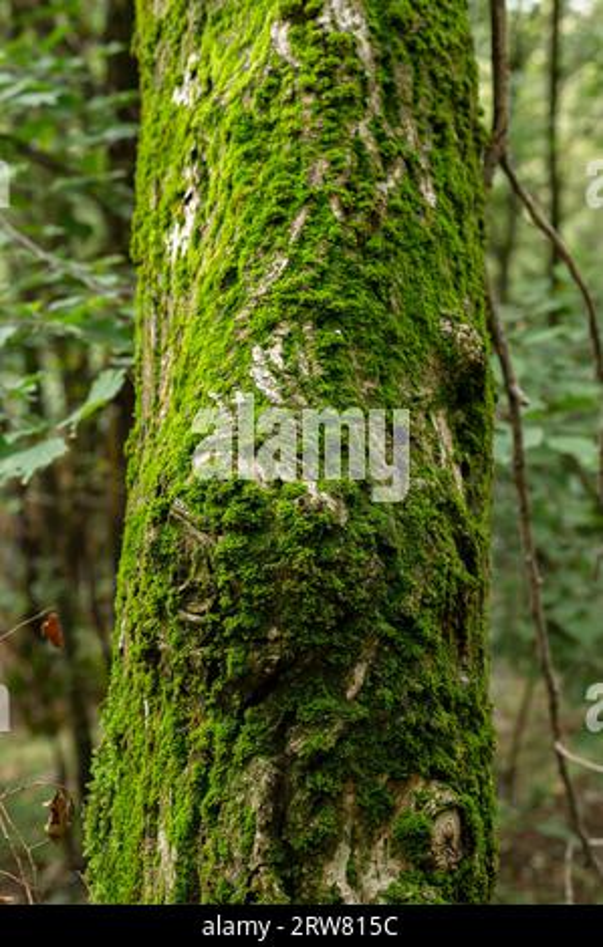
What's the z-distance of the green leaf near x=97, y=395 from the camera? 1.38 m
